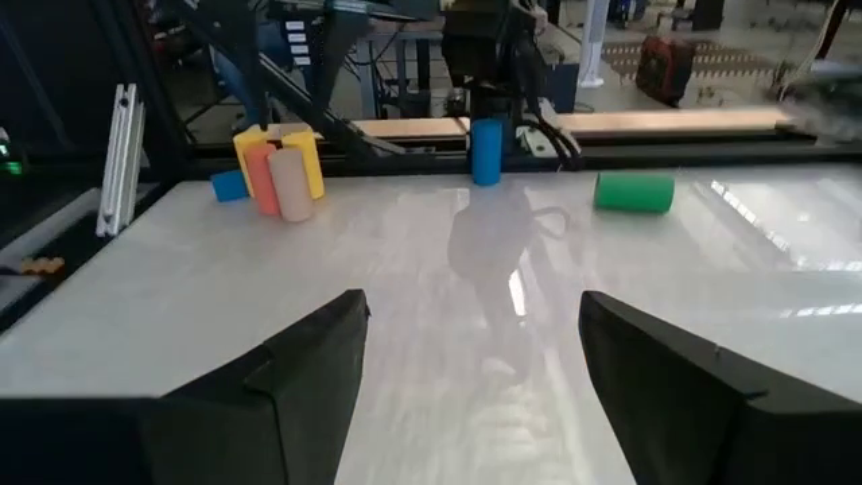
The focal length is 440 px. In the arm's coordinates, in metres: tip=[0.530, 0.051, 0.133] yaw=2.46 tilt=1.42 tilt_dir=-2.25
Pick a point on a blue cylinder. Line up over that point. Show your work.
Blue cylinder: pixel (486, 128)
Where the gripper would land: below the image
Offset right in the image ~ 0.043 m
Offset up in the image ~ 0.334 m
Image right, in the arm's axes = (cos(yaw), sin(yaw)) = (cos(2.46), sin(2.46)) = (-0.777, 0.630)
Image up, in the arm's axes = (-sin(yaw), cos(yaw)) = (-0.630, -0.777)
Move = offset right * image right + offset up * image up = 0.043 * (-0.777, 0.630) + 0.334 * (-0.630, -0.777) = (-0.244, -0.232) m
Goal = tip + move = (0.530, 0.051) + (-0.244, -0.232) = (0.286, -0.181) m
Distance to move = sqrt((-0.244)**2 + (-0.232)**2) = 0.337 m
Already lined up (within 0.02 m)? 0.337 >= 0.02, so no
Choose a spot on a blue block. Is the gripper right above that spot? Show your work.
Blue block: pixel (229, 181)
Where the gripper would land: below the image
Offset right in the image ~ -0.213 m
Offset up in the image ~ 0.322 m
Image right, in the arm's axes = (cos(yaw), sin(yaw)) = (cos(2.46), sin(2.46)) = (-0.777, 0.630)
Image up, in the arm's axes = (-sin(yaw), cos(yaw)) = (-0.630, -0.777)
Move = offset right * image right + offset up * image up = -0.213 * (-0.777, 0.630) + 0.322 * (-0.630, -0.777) = (-0.037, -0.384) m
Goal = tip + move = (0.530, 0.051) + (-0.037, -0.384) = (0.493, -0.333) m
Distance to move = sqrt((-0.037)**2 + (-0.384)**2) = 0.386 m
Lined up (within 0.02 m)? 0.386 >= 0.02, so no
